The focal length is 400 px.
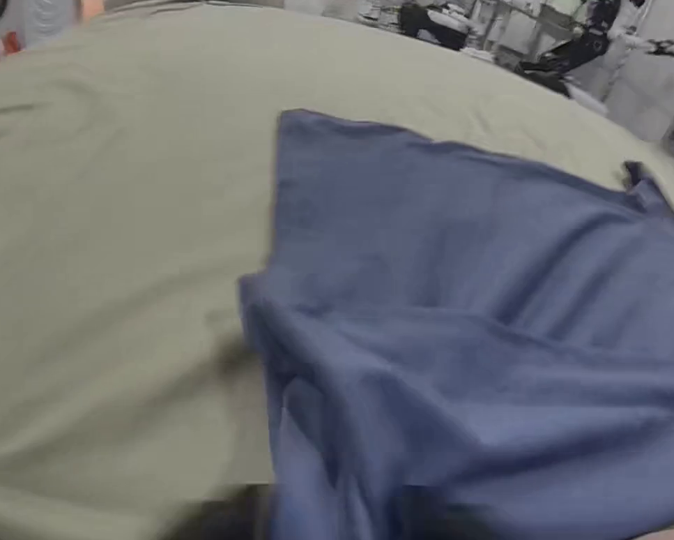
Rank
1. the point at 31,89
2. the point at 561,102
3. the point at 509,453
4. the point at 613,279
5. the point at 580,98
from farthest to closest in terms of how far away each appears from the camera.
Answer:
the point at 580,98 → the point at 561,102 → the point at 31,89 → the point at 613,279 → the point at 509,453

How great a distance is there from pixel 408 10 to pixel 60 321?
4393 mm

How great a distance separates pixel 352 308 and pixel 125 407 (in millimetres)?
112

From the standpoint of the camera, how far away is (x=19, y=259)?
0.175 m

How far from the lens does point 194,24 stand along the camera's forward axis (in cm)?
66.9

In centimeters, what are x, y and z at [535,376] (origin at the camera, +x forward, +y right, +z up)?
(17.9, 10.1, -5.2)

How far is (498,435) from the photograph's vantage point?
14.5cm

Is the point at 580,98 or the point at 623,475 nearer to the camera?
the point at 623,475

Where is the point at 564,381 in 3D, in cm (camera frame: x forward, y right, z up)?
(17.8, 11.9, -5.5)

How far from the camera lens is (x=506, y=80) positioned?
2.893ft

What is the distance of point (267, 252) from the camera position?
21.8 cm

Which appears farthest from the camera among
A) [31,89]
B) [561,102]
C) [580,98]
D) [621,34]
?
[580,98]

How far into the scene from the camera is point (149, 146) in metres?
0.282

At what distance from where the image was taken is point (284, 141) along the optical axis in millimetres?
322

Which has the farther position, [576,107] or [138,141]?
[576,107]

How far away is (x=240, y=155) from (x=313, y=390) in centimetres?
20.8

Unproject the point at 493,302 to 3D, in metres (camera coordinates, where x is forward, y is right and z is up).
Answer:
(0.222, 0.093, -0.018)

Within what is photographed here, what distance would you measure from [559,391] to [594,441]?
0.032 m

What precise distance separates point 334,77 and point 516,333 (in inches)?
17.31

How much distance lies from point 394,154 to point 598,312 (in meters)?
0.212

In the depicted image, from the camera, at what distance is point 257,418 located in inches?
5.81

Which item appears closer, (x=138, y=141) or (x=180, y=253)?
(x=180, y=253)

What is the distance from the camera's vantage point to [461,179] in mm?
335
